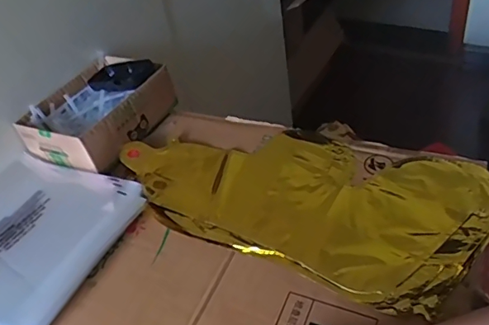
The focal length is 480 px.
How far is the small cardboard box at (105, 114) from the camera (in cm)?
68.2
